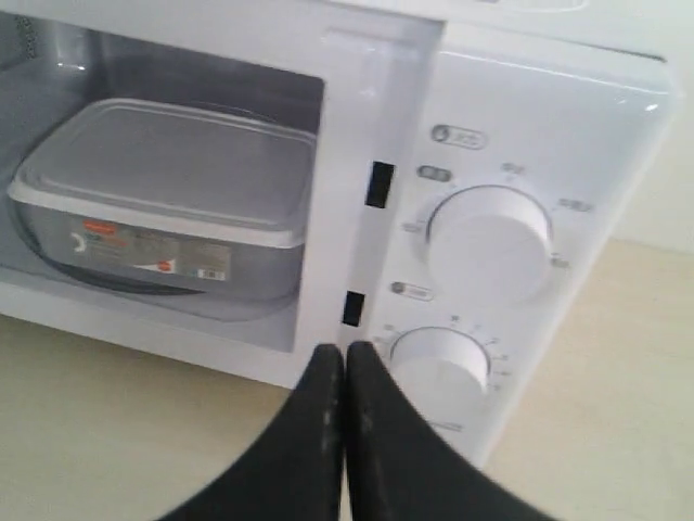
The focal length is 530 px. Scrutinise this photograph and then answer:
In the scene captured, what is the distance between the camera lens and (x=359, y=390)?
0.310 feet

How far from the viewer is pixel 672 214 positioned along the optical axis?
1.825 ft

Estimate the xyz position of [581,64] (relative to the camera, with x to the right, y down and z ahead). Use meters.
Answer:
(0.081, -0.059, 0.184)

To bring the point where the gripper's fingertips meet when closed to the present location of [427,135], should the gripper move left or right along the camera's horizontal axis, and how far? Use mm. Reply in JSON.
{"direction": "right", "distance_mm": 31}

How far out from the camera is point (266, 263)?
1.113 ft

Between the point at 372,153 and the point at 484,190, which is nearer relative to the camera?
the point at 484,190

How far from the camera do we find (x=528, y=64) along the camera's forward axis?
182 mm

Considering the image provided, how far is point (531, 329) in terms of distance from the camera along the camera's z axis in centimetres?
24.0

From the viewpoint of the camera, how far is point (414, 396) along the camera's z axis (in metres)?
0.263

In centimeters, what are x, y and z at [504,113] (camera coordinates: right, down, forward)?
(5.6, -4.4, 18.8)

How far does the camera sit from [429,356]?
0.245 metres

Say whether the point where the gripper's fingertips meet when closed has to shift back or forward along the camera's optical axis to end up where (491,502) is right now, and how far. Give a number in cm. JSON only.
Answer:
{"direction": "back", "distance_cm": 5.8}

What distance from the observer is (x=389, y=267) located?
0.238m

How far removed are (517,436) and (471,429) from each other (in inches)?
4.17

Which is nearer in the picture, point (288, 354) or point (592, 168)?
point (592, 168)

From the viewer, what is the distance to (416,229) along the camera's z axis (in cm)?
22.3

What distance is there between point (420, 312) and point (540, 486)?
179 millimetres

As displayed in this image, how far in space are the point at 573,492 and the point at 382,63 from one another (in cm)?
29.4

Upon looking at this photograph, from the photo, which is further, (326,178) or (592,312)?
(592,312)

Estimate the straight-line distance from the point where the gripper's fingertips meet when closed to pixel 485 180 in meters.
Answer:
0.112

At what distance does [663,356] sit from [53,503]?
459 mm

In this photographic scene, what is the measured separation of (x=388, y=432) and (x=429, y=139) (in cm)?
13.8

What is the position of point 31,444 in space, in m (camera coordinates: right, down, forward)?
(-0.192, 0.127, 0.330)

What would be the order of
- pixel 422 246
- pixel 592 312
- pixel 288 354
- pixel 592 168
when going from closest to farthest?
1. pixel 592 168
2. pixel 422 246
3. pixel 288 354
4. pixel 592 312

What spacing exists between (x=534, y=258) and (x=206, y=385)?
0.264 metres

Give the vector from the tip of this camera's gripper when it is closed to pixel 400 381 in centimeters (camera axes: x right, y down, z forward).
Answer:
(2.8, 3.8, 13.9)

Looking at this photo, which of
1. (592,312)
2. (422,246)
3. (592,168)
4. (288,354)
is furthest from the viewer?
(592,312)
